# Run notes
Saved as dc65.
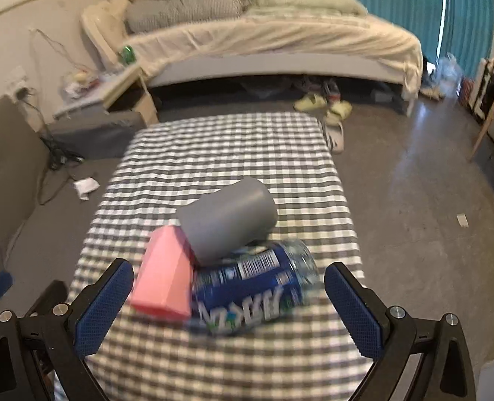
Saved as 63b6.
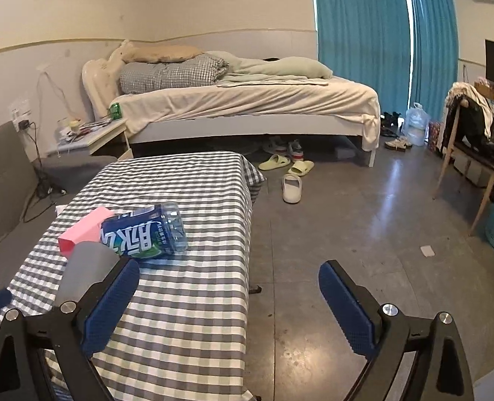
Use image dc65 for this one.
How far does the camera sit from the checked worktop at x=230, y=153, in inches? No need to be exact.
Somewhere near 15 inches.
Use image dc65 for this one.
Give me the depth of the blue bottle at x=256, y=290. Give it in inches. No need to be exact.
7 inches from the camera.
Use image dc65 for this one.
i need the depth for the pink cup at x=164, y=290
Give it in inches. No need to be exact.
The pink cup at x=164, y=290 sits about 8 inches away.
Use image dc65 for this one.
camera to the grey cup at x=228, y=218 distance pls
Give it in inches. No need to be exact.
That's 9 inches.
